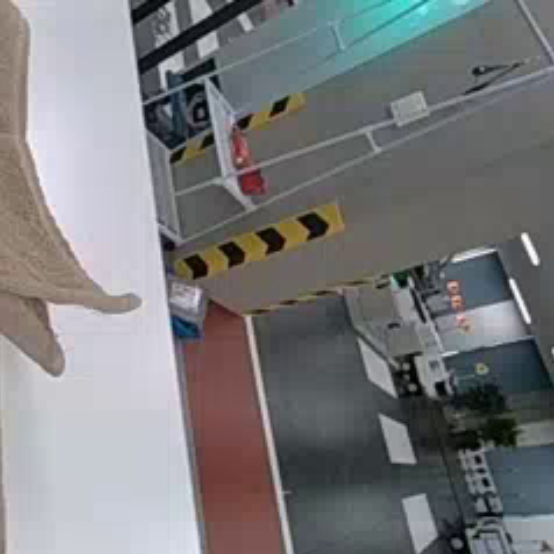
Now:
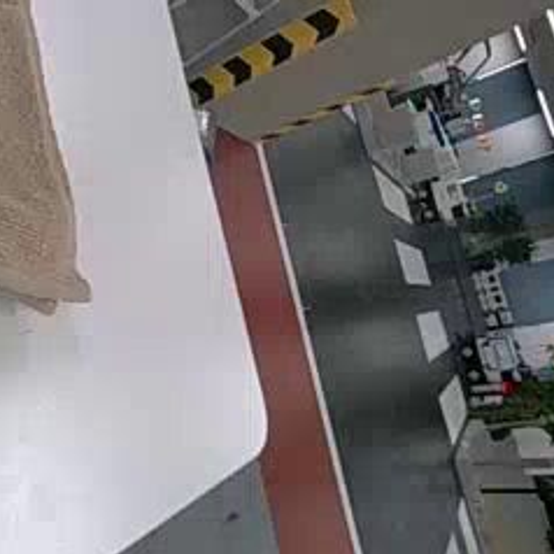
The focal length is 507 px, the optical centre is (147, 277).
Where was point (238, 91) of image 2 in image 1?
[231, 272]
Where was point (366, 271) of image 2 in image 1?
[349, 446]
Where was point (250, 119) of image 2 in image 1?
[241, 296]
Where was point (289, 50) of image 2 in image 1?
[282, 243]
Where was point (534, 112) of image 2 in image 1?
[507, 298]
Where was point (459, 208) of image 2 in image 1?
[442, 384]
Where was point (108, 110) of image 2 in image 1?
[87, 431]
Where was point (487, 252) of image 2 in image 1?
[472, 431]
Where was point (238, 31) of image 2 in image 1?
[235, 220]
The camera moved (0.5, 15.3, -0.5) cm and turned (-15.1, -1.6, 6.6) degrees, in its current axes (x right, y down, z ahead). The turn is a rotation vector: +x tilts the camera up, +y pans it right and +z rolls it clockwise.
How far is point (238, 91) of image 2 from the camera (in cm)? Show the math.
Match in image 1: (231, 272)
Lens distortion: small
With the camera's turn undone = (231, 272) rotated by (15.1, 1.6, -6.6) degrees = (240, 124)
Parallax in y = 124 - 91 = 33 px
Pixels from centre = 124 - 277 = -153 px
Depth = (focal length * move down - pixels from centre * move ahead) / parallax = (507 * 15.3 - (-153) * (-0.5)) / 33 = (7757.1 - 76.5) / 33 = 7680.6 / 33 = 232.7 cm
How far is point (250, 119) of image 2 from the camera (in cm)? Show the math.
Match in image 1: (241, 296)
Lens distortion: small
With the camera's turn undone = (241, 296) rotated by (15.1, 1.6, -6.6) degrees = (252, 148)
Parallax in y = 148 - 119 = 29 px
Pixels from centre = 148 - 277 = -129 px
Depth = (focal length * move down - pixels from centre * move ahead) / parallax = (507 * 15.3 - (-129) * (-0.5)) / 29 = (7757.1 - 64.5) / 29 = 7692.6 / 29 = 265.3 cm
